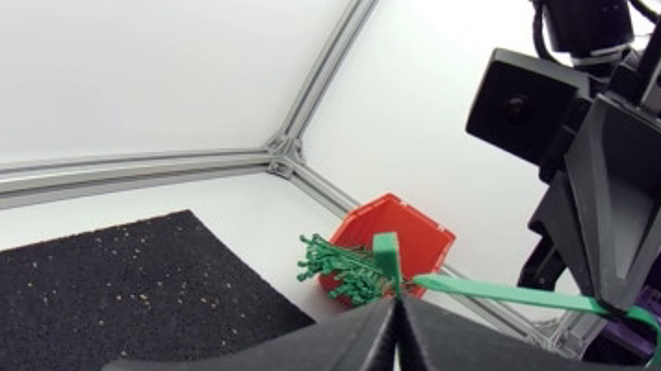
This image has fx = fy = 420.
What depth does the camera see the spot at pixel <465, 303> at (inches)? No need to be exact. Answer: 31
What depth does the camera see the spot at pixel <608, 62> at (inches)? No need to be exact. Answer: 8
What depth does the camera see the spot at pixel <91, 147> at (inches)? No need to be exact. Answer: 21
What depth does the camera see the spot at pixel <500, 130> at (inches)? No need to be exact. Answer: 8
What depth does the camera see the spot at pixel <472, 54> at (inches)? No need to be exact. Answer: 30
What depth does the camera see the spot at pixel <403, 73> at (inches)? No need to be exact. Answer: 33
